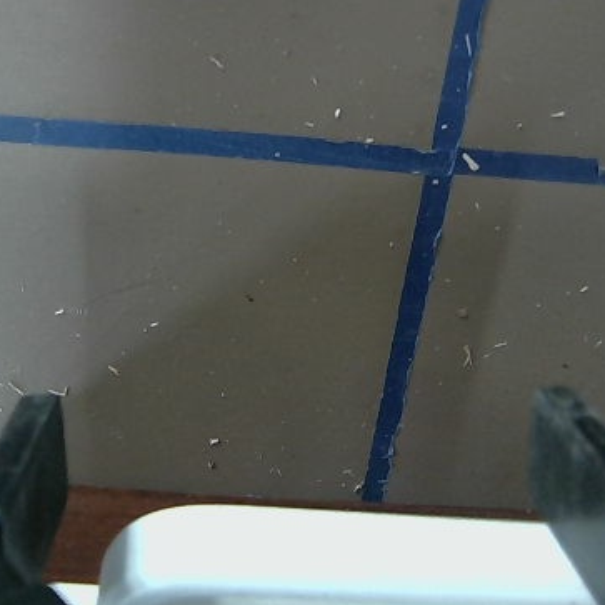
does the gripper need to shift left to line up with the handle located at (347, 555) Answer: no
